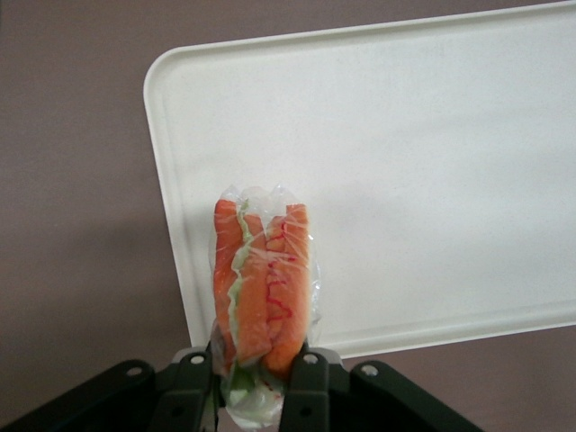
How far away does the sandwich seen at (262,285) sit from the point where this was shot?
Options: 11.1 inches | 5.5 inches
5.5 inches
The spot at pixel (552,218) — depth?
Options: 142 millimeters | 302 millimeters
302 millimeters
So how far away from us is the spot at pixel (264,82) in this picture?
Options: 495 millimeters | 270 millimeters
270 millimeters
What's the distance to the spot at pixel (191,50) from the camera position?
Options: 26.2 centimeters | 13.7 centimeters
26.2 centimeters
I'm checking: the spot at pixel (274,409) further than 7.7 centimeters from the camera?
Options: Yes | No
Yes
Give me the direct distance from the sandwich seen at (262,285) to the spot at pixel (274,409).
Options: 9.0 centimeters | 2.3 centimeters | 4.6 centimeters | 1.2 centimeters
4.6 centimeters
